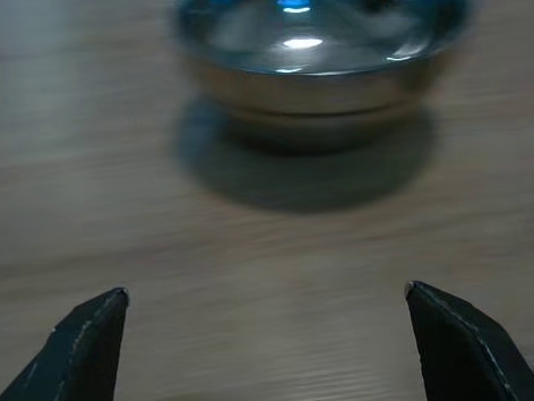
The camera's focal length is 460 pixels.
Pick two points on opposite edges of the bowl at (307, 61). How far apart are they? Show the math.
True size ~ 12.8 cm
Edges: (184, 61), (446, 61)
Size in the image = 446 - 184 = 262 px
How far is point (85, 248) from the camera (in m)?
0.22
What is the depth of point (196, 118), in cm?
29.4
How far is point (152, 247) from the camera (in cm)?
22.0
